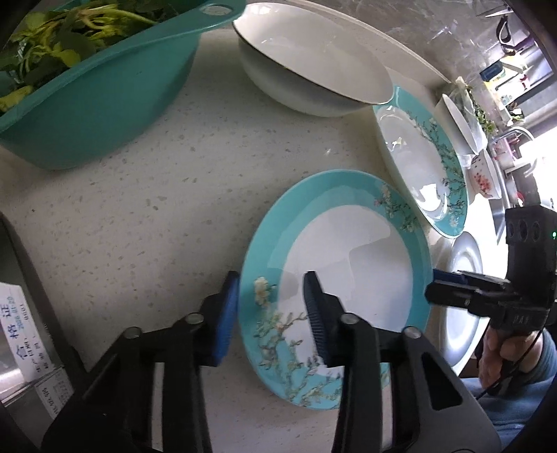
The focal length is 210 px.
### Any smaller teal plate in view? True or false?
true

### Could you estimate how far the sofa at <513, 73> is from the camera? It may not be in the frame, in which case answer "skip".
skip

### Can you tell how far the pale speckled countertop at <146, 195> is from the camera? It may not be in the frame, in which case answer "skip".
The depth is 128 millimeters.

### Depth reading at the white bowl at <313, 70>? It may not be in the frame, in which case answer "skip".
Roughly 198 millimeters.

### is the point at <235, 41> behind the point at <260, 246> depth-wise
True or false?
true

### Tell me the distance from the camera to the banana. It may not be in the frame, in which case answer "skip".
skip

